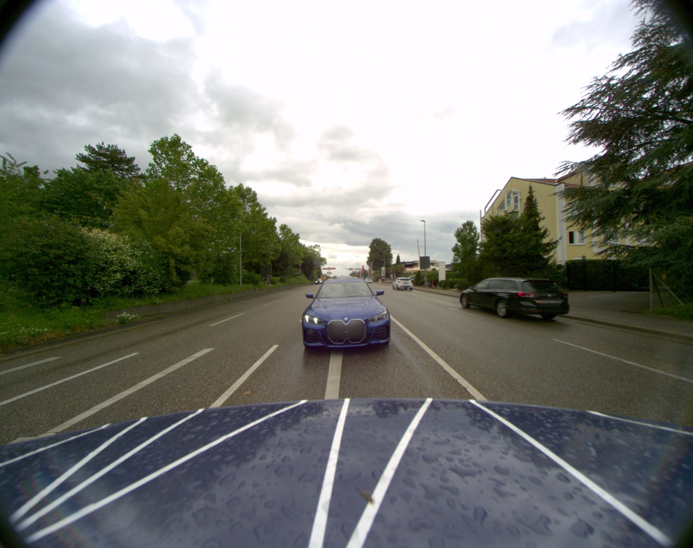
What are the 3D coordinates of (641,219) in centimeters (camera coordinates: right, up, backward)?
(1121, 219, -928)

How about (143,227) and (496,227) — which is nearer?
(143,227)

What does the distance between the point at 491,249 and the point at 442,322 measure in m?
10.8

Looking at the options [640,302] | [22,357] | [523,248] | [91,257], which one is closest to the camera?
[22,357]

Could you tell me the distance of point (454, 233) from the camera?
46371 mm

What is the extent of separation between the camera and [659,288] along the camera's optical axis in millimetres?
8374

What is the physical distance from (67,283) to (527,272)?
76.6ft

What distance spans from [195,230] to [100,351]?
27.7ft

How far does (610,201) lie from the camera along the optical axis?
876 centimetres

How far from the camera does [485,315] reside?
985 centimetres

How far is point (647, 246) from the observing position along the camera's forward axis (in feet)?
25.8

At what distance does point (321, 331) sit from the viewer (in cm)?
460

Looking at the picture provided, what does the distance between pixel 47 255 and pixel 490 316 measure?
1539 cm

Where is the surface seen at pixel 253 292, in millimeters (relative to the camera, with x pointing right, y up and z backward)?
(-9001, -1464, -23111)

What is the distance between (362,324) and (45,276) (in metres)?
10.4

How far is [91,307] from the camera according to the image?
29.6 feet

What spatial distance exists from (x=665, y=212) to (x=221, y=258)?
23.7 m

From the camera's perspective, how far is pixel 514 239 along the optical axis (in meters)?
16.2

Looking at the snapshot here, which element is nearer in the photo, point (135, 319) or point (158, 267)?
point (135, 319)

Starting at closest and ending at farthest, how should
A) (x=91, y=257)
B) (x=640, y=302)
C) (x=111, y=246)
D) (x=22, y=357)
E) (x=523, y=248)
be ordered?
1. (x=22, y=357)
2. (x=91, y=257)
3. (x=111, y=246)
4. (x=640, y=302)
5. (x=523, y=248)

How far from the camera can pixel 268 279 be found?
31642 mm

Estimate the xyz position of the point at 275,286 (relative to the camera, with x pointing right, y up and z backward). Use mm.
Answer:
(-9206, -1227, -30861)

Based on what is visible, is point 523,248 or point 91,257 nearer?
point 91,257
